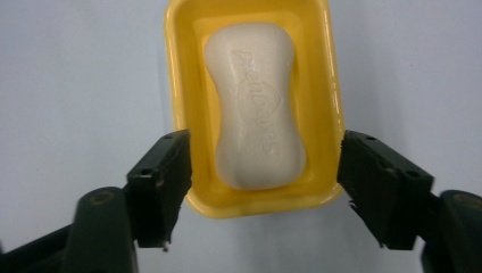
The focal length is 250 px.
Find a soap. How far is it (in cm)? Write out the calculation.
Location: (248, 48)
Opposite edges: (246, 23), (263, 188)
Apparent span = sqrt((263 - 246)^2 + (188 - 23)^2) = 166 px
Real span: about 8.8 cm
Distance = focal length * real span / apparent span = 250 * 8.8 / 166 = 13.3 cm
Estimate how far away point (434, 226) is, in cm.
6.5
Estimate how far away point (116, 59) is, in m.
0.167
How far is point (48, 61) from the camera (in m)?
0.166
